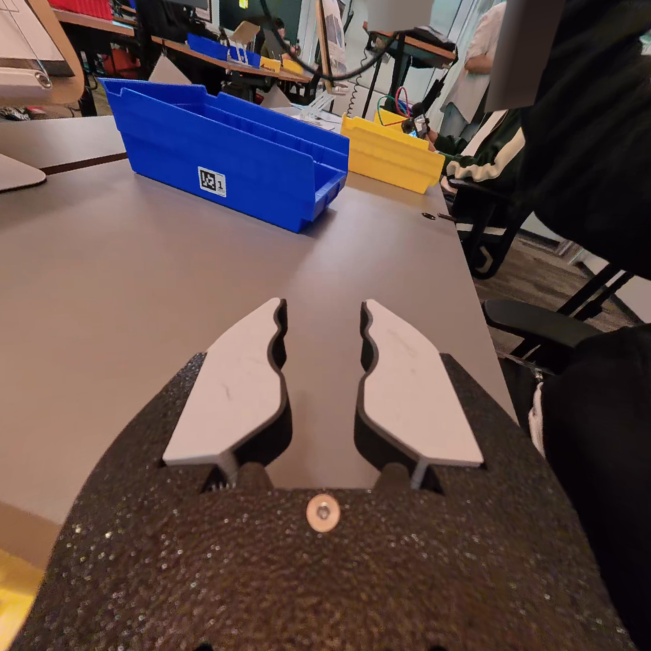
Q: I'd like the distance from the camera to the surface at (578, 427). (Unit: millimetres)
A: around 274 millimetres
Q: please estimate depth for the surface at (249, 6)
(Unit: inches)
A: around 184.9 inches
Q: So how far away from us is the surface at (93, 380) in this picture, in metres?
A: around 0.178 metres
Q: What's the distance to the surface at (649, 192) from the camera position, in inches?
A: around 10.8 inches
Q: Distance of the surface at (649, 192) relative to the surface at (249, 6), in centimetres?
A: around 713.5 centimetres
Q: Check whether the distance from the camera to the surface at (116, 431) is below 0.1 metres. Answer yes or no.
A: no
